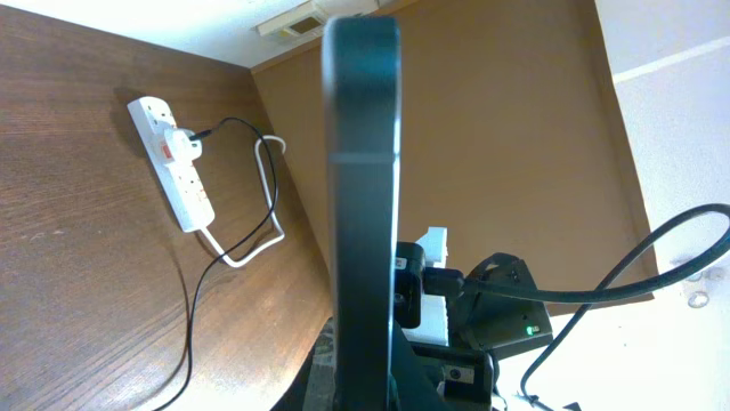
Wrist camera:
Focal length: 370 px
### The socket at 171,160 — depth? [cm] Leave out the unit.
52.3

### please estimate depth for the spot at pixel 410,34
[cm] Leave out the unit.
86.4

### Next, the distance between the socket at 171,160 and the spot at pixel 540,38. [cm] Leave out the unit.
77.8

### What's the camera depth reading for the spot at pixel 647,63? [cm] Leave out the unit.
167.6

### Compared with the spot at pixel 440,39, is the spot at pixel 115,179 farther from the camera? True or false?
false

### From this vantage point, how far off is the spot at pixel 648,386? [cm] Leave out the unit.
225.2

### Which one is deeper in the image, the spot at pixel 266,125 or the spot at pixel 540,38?
spot at pixel 266,125

### dist the spot at pixel 440,39 to the spot at pixel 115,179? [cm] Leave out the unit.
71.5

